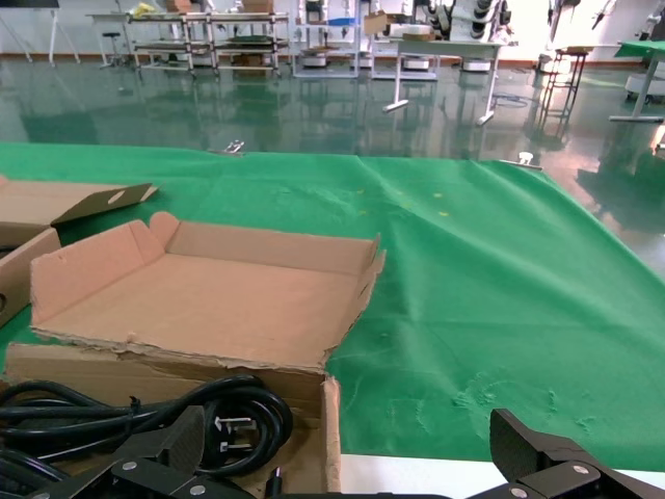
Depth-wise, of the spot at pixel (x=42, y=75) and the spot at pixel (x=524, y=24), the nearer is the spot at pixel (x=524, y=24).
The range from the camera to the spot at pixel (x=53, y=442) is 24.0 centimetres.
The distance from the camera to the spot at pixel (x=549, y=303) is 38.3 centimetres.
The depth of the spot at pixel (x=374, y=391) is 30.1 centimetres.
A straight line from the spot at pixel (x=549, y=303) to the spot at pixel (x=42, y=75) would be 629.9 centimetres long.
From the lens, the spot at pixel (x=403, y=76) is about 428.1 centimetres away.
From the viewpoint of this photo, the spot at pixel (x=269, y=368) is 26.2 centimetres away.
